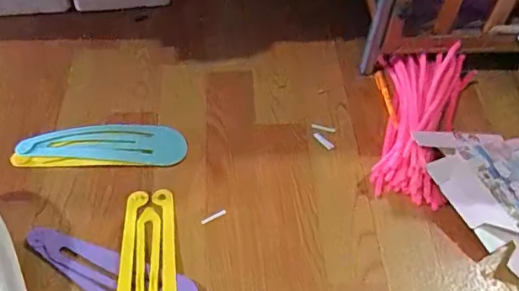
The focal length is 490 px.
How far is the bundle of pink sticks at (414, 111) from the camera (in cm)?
78.5
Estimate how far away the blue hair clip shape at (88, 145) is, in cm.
77.4
